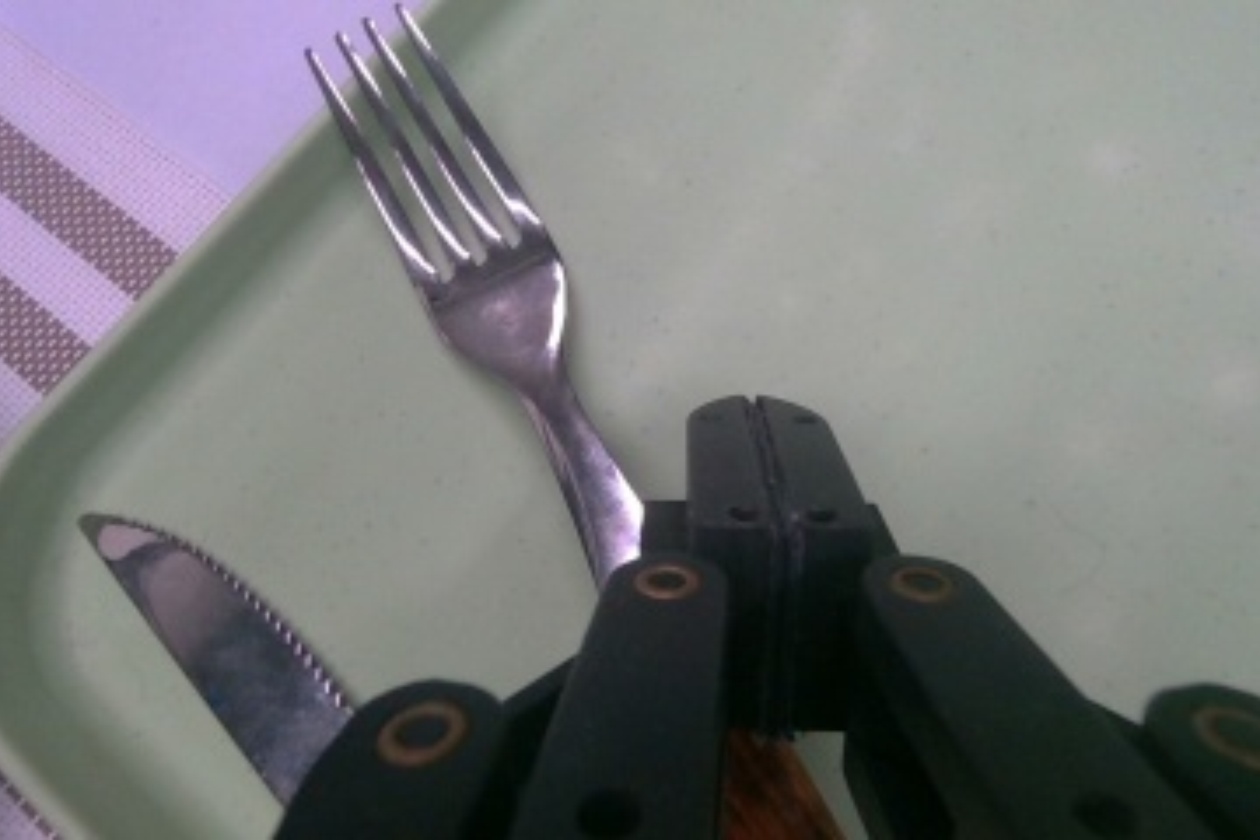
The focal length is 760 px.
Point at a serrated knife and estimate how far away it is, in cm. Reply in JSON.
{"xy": [260, 680], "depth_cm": 11.4}
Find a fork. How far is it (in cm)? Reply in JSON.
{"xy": [484, 267], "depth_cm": 13.0}
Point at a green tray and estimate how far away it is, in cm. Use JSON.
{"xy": [1009, 225], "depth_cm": 12.8}
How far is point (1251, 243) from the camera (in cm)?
12.5
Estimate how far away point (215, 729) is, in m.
0.114
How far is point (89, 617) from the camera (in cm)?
11.9
